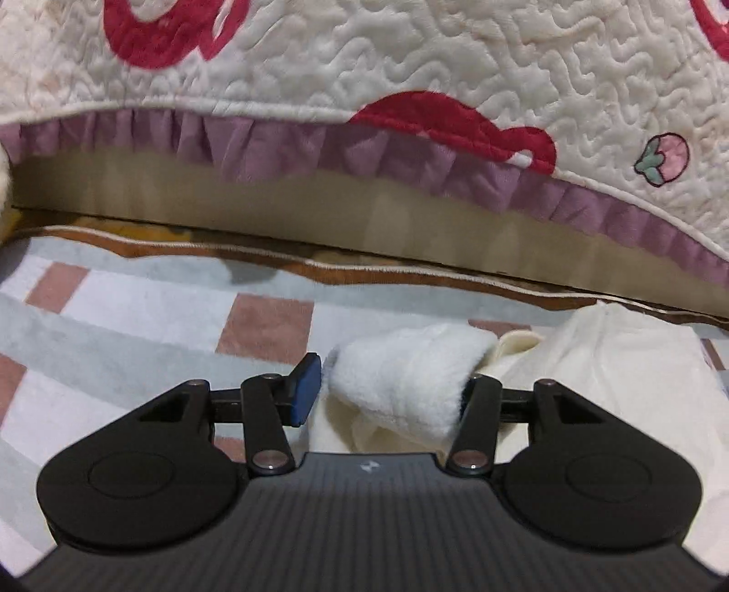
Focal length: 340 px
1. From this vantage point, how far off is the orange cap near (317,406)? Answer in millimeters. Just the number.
Not in view.
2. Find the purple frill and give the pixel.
(414,158)
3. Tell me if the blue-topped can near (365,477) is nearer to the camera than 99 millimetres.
Blue-topped can not found.
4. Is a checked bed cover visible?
Yes.
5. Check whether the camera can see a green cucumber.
No.
